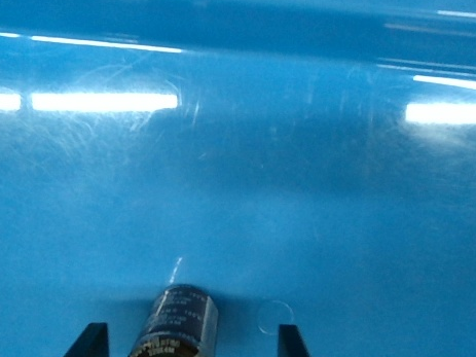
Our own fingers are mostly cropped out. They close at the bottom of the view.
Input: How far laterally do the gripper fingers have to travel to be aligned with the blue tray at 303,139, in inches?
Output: 1.8in to the right
